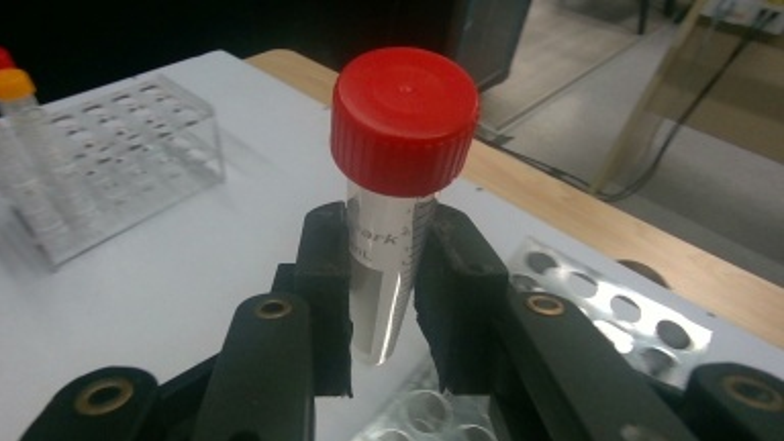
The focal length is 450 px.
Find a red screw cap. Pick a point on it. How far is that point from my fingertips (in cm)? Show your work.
Where the fingertips would meet: pixel (385, 270), depth: about 11.2 cm
Red screw cap: pixel (407, 109), depth: about 5.2 cm
Ahead = object depth - fingertip depth = 5.2 - 11.2 = -6.0 cm
Right of the fingertips: about -0.2 cm
Down from the fingertips: about -2.3 cm
Distance = sqrt(ahead^2 + right^2 + down^2) = sqrt((-6.0)^2 + (-0.2)^2 + (-2.3)^2) = 6.4 cm
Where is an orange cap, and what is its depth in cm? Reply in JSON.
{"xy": [9, 84], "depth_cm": 26.1}
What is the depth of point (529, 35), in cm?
257.8
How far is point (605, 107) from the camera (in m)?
2.023
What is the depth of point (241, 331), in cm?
6.6
